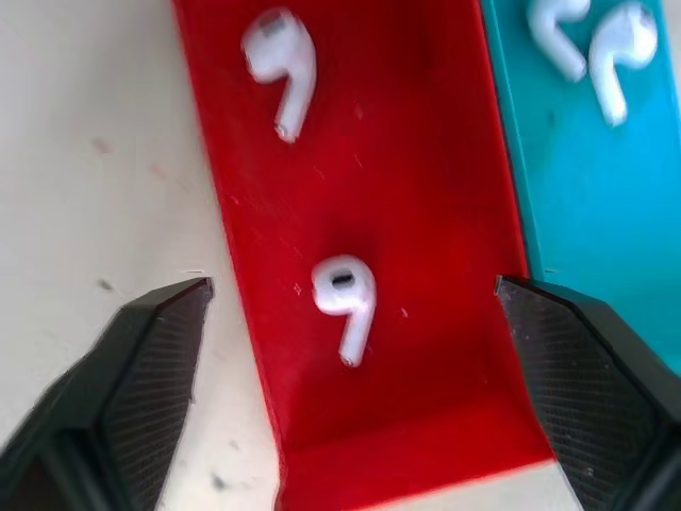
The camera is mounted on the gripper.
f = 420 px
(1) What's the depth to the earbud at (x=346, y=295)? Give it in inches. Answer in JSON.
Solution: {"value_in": 5.0}
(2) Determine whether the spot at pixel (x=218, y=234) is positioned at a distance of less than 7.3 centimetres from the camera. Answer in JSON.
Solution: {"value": false}
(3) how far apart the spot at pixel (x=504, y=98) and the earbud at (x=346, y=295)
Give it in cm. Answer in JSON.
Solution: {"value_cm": 7.1}
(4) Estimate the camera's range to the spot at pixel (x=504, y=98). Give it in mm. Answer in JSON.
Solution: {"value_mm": 111}
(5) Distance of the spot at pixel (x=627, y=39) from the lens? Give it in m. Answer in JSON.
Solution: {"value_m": 0.130}
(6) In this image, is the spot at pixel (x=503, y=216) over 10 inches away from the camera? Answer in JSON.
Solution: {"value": false}
